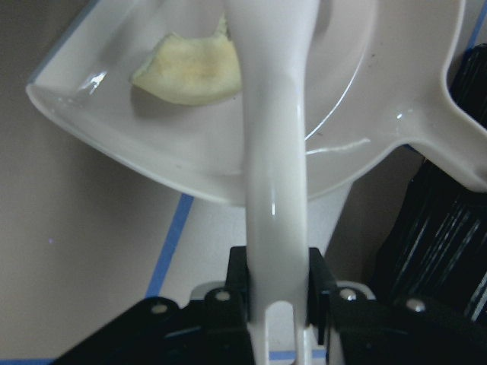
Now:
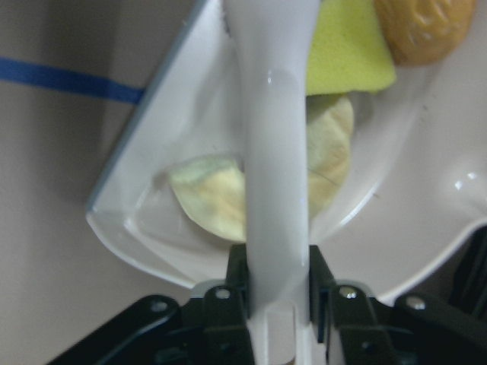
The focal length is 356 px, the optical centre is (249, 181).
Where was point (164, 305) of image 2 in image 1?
on the gripper
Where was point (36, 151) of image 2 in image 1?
out of view
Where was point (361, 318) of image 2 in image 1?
on the gripper
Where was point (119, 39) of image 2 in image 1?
out of view
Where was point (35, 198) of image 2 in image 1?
out of view
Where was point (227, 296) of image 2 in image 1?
on the gripper
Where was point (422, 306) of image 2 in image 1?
on the gripper
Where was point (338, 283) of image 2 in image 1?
on the gripper
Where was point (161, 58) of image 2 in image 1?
out of view
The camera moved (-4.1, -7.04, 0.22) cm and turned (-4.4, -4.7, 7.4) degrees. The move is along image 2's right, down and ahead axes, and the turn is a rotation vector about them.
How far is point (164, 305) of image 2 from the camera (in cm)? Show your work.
In image 1: it moves with the camera, so can't triangulate
Depth ≈ 10.7 cm
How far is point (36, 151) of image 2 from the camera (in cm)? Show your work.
In image 1: out of view, so can't triangulate
Depth ≈ 16.7 cm
